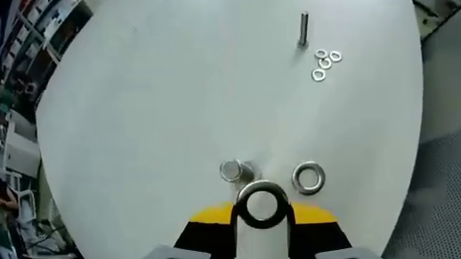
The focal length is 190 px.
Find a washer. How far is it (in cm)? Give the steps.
Location: (310, 165)
Edge pixels: (296, 190), (320, 166)
Size in pixels = sqrt((320 - 296)^2 + (190 - 166)^2) = 34 px
Actual size: about 3.6 cm
Distance from the camera = focal length * actual size / size in pixels = 190 * 3.6 / 34 = 20.1 cm
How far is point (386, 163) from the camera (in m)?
0.183
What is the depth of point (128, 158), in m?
0.227
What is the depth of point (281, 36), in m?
0.266
